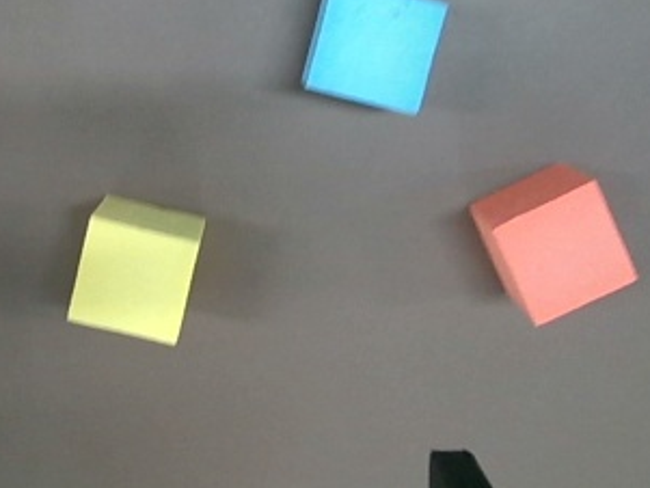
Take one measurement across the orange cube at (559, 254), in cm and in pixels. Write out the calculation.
True size ≈ 8.1 cm
Opposite edges: (524, 177), (582, 304)
Apparent size = √((582 - 524)² + (304 - 177)²) = 140 px
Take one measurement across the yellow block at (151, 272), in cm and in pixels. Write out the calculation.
True size ≈ 6.1 cm
Opposite edges: (81, 256), (190, 282)
Apparent size = √((190 - 81)² + (282 - 256)²) = 112 px
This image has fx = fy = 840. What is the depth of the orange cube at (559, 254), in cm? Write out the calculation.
Distance from the camera = focal length × true size / apparent size = 840 × 8.1 / 140 = 48.6 cm
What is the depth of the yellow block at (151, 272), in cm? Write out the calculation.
Distance from the camera = focal length × true size / apparent size = 840 × 6.1 / 112 = 45.8 cm
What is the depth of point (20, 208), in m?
0.51
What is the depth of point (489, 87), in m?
0.50
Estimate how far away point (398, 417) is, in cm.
53.2
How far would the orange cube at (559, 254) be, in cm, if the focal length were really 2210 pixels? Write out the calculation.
Distance from the camera = focal length × true size / apparent size = 2210 × 8.1 / 140 = 127.9 cm
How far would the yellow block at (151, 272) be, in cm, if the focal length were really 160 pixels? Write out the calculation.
Distance from the camera = focal length × true size / apparent size = 160 × 6.1 / 112 = 8.7 cm
